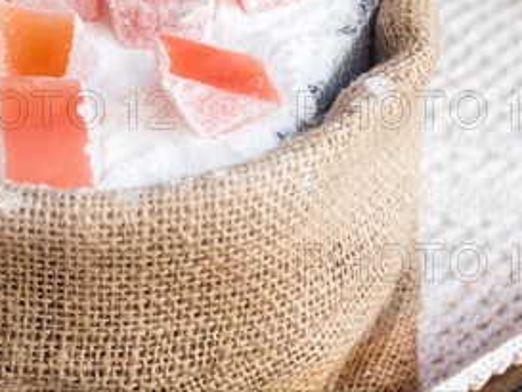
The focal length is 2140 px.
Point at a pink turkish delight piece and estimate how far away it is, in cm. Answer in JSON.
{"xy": [215, 85], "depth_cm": 66.4}
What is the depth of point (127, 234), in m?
0.617
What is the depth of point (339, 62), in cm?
68.6
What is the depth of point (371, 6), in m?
0.705
